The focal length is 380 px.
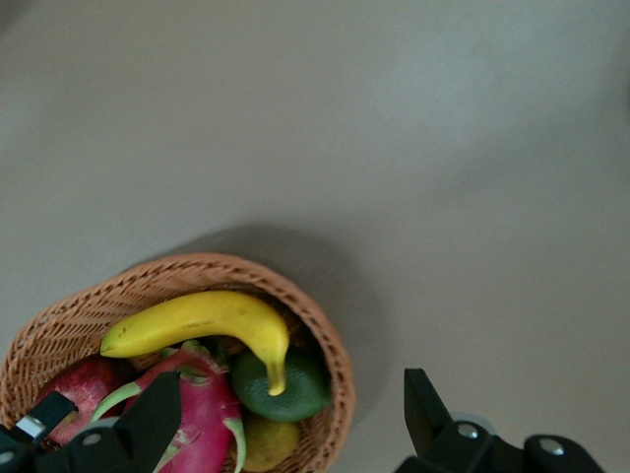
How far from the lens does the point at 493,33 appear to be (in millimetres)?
321

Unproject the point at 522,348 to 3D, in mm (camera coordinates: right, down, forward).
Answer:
(198, 106, 365)

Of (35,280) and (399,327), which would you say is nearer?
(399,327)

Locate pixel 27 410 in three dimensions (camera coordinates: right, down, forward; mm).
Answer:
(-269, 159, 350)

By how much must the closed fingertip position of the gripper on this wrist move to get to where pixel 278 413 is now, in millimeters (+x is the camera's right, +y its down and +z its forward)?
(-22, 85, 150)

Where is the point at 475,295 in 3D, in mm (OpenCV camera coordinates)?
(151, 54, 361)

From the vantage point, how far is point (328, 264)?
0.371 meters

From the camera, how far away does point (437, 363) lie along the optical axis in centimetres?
37.6

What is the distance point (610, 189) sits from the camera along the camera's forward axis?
1.088ft

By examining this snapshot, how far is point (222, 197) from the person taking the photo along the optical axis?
37.0 centimetres

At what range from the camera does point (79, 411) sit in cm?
32.5

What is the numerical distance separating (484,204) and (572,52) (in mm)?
143

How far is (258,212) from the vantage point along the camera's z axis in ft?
1.212

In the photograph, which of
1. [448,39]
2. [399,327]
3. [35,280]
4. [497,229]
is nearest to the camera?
[448,39]

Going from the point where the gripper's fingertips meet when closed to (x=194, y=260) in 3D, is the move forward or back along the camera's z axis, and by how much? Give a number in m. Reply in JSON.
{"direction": "forward", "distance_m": 0.147}

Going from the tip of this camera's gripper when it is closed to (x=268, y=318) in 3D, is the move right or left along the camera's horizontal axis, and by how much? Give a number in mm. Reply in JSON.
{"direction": "left", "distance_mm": 30}

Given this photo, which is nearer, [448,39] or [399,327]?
[448,39]

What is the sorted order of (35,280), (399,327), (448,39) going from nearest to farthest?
(448,39) → (399,327) → (35,280)

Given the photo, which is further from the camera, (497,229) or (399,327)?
(399,327)

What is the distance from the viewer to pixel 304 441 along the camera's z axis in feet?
1.141

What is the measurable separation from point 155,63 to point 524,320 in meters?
0.425

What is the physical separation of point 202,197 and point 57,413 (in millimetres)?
218

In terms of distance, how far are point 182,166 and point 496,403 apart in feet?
1.275

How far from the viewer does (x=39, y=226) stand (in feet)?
1.300

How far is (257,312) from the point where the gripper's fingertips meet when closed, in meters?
0.160

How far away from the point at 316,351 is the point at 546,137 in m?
0.279

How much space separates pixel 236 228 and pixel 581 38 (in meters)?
0.343
